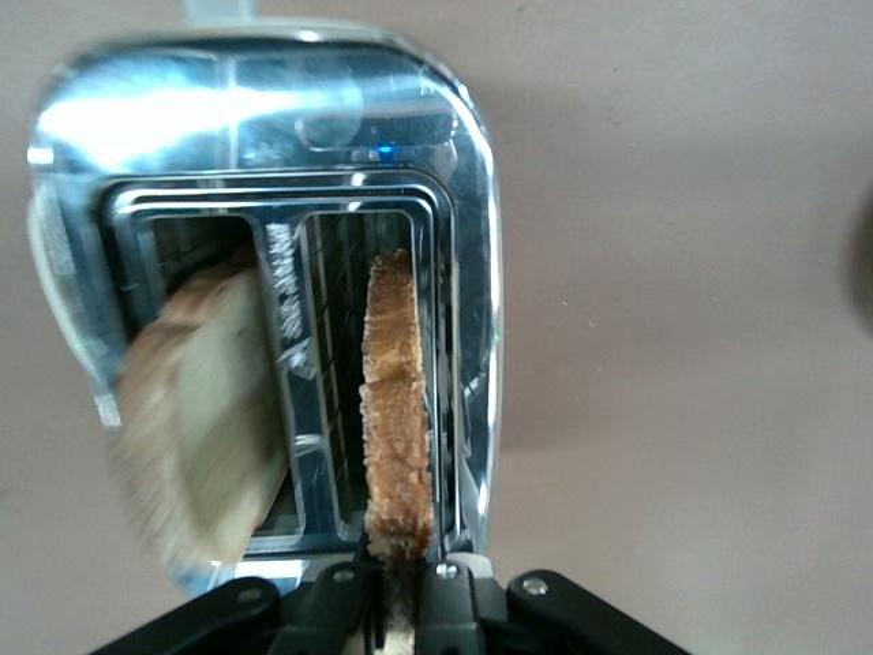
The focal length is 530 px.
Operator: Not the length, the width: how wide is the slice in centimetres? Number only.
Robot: 1.5
